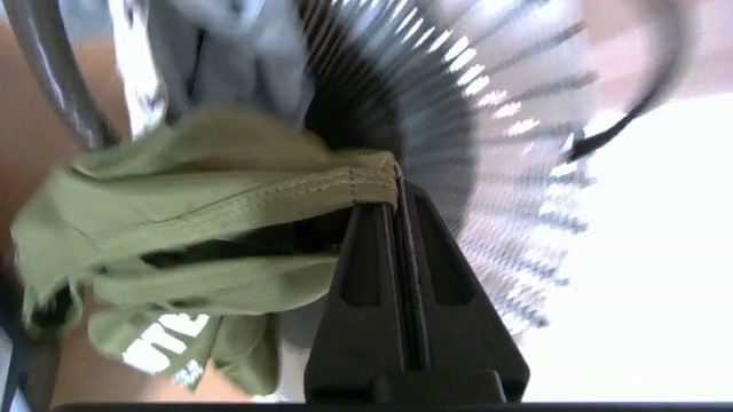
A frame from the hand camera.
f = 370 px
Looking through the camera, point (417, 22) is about 42.0 cm away.
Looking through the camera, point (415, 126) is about 50.8 cm away.
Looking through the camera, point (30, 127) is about 49.3 cm away.
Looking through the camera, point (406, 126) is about 51.8 cm away.
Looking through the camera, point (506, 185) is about 39.1 cm away.
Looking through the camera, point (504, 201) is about 39.1 cm away.
